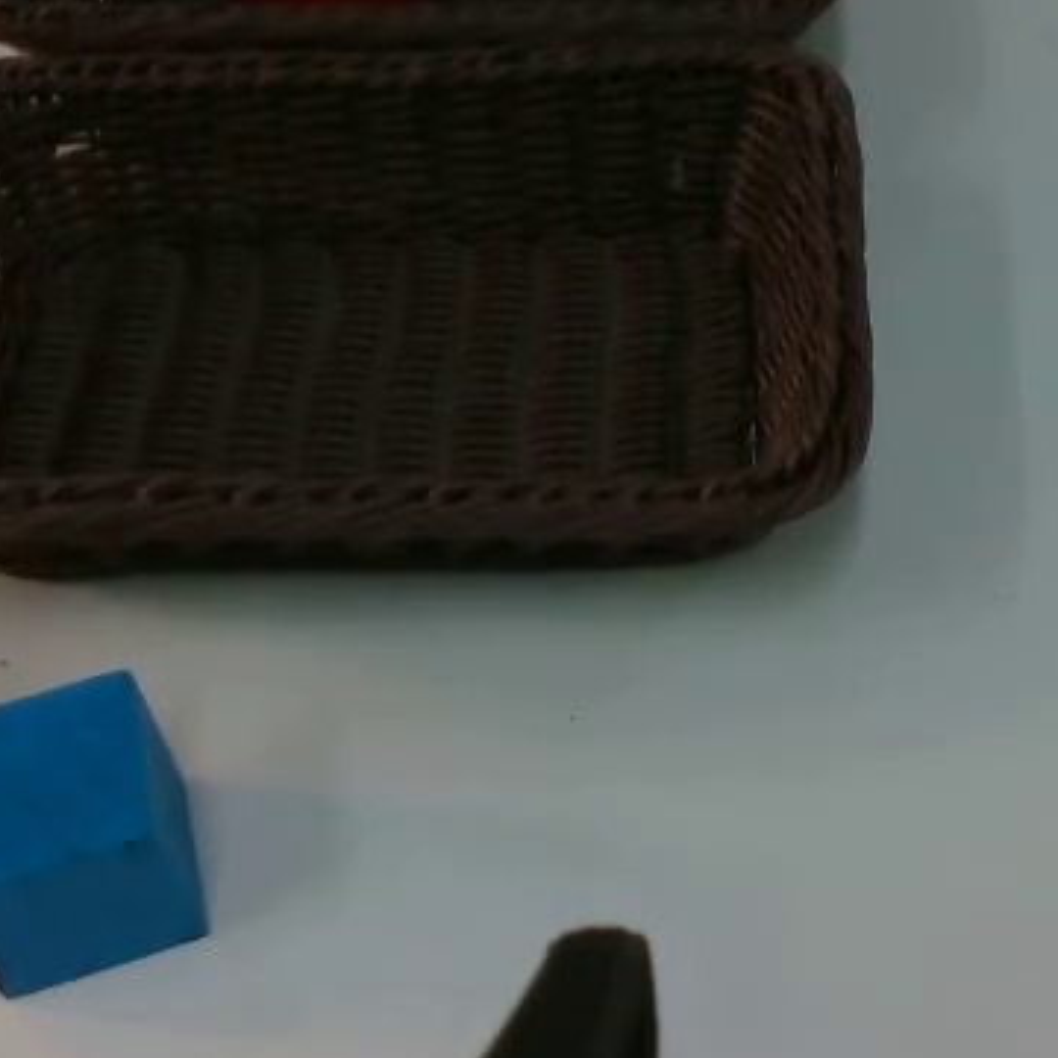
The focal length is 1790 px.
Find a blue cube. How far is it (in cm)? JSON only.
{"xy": [63, 824], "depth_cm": 40.8}
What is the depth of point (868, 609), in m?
0.500
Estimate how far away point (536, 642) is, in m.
0.497
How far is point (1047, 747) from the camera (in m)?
0.467
